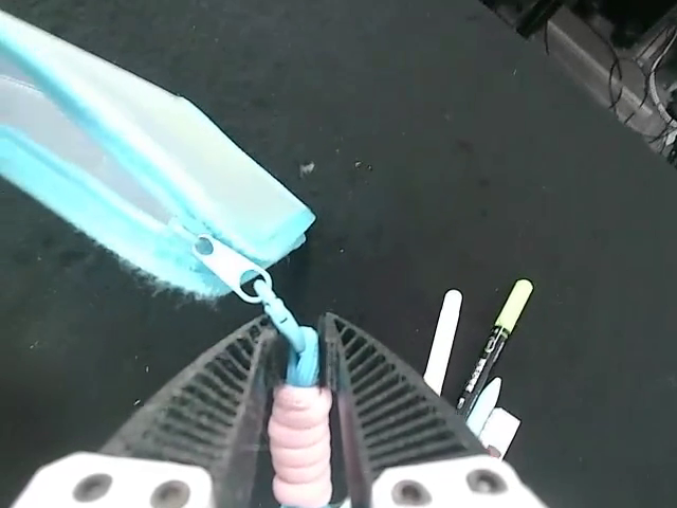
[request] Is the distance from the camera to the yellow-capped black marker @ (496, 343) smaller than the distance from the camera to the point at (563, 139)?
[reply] Yes.
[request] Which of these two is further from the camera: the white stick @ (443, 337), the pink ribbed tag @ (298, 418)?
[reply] The white stick.
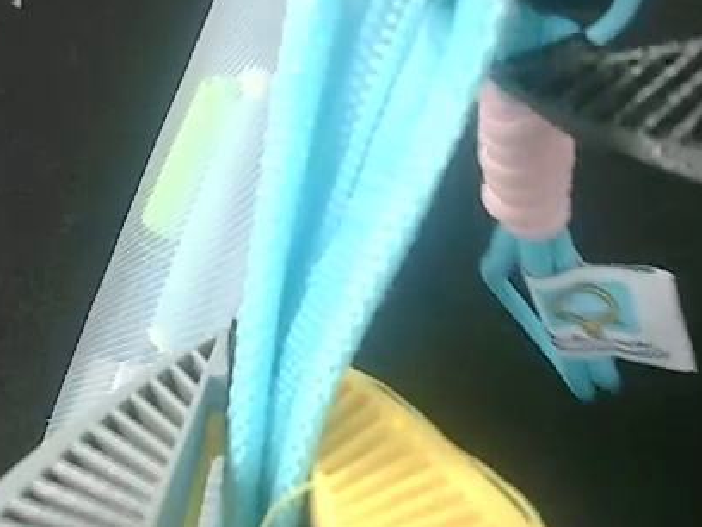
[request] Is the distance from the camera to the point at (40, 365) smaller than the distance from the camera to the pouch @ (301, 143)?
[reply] No.
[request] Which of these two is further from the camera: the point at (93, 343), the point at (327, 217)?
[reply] The point at (93, 343).
